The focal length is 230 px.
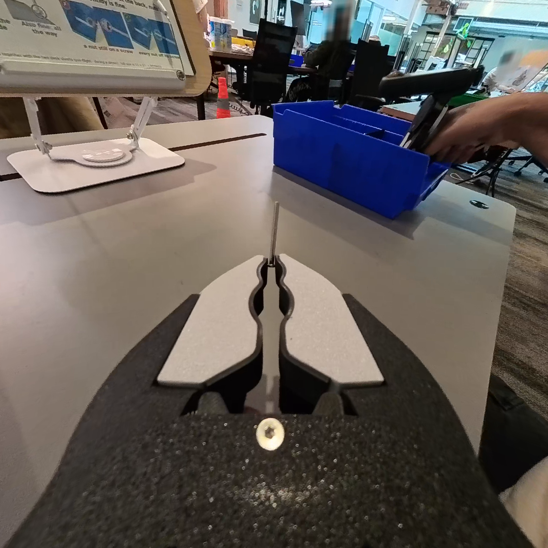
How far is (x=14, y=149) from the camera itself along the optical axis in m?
0.39

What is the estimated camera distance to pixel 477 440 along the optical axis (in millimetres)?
163

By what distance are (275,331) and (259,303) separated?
4.30 inches

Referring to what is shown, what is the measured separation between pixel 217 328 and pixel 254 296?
0.071 feet

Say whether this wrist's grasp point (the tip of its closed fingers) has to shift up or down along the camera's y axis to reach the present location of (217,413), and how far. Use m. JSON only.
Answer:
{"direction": "down", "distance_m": 0.041}

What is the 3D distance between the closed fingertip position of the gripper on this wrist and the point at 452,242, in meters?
0.35

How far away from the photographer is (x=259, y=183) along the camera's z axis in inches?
16.25

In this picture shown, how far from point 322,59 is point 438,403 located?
4.00 m

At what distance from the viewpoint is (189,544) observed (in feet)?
0.12

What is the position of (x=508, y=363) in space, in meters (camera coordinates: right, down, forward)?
(1.087, 0.414, 1.066)

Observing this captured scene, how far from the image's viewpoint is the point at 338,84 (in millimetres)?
3172

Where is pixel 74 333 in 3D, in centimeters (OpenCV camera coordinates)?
(-15.8, 4.7, 18.2)

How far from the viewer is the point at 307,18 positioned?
4.21 metres

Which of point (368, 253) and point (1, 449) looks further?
point (368, 253)

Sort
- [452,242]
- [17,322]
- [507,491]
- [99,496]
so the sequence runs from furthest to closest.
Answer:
[452,242] → [507,491] → [17,322] → [99,496]

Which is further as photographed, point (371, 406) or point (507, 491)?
point (507, 491)

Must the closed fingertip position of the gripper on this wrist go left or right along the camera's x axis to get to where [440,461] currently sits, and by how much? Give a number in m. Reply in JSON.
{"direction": "right", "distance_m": 0.036}

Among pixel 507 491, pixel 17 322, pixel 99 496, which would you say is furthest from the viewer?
pixel 507 491

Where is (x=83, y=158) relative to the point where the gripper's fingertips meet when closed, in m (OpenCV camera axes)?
(-0.308, -0.178, 0.229)

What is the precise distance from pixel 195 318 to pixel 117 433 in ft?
0.12

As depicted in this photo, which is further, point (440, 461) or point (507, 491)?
point (507, 491)

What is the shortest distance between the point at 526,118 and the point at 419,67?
20.844ft

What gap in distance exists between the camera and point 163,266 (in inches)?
9.61

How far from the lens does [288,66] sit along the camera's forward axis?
273.7cm

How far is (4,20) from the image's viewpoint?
0.22 m

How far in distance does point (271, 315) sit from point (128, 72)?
13.24 inches

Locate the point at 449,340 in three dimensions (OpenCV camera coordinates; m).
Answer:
(0.170, 0.064, 0.222)
